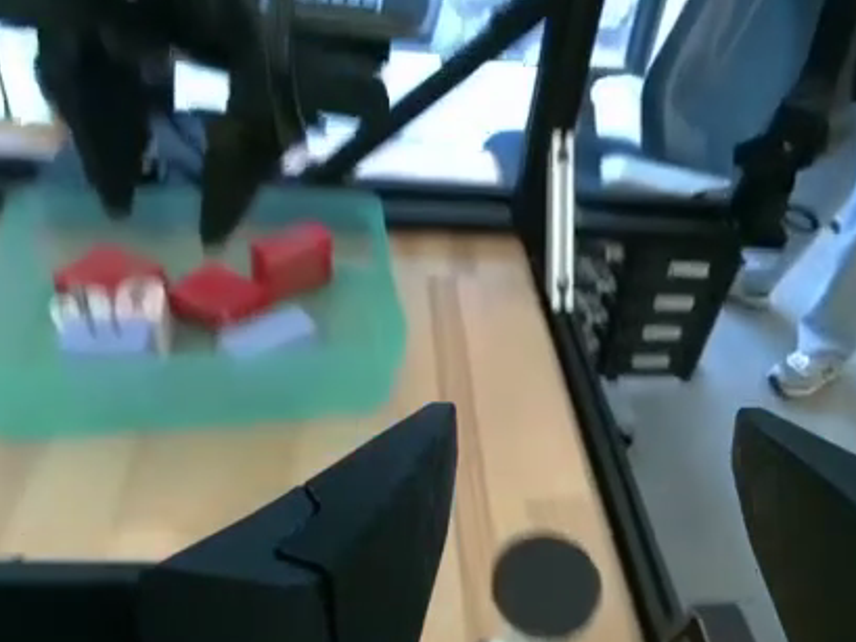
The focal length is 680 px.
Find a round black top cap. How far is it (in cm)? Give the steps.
Position in the image: (549, 582)
Opposite edges: (492, 587), (599, 587)
Size in pixels = 599 − 492 = 107 px
Physical size ≈ 4.4 cm
Depth = focal length × physical size / size in pixels = 680 × 4.4 / 107 = 28.0 cm
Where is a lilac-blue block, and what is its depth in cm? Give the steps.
Position in the image: (283, 327)
Opposite edges: (218, 347), (310, 319)
Size in pixels = √((310 − 218)² + (347 − 319)²) = 96 px
Physical size ≈ 6.0 cm
Depth = focal length × physical size / size in pixels = 680 × 6.0 / 96 = 42.5 cm
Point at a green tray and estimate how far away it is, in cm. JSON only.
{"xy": [42, 394], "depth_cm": 37.5}
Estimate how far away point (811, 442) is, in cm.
9.0
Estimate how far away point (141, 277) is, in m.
0.499
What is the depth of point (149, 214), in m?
0.523
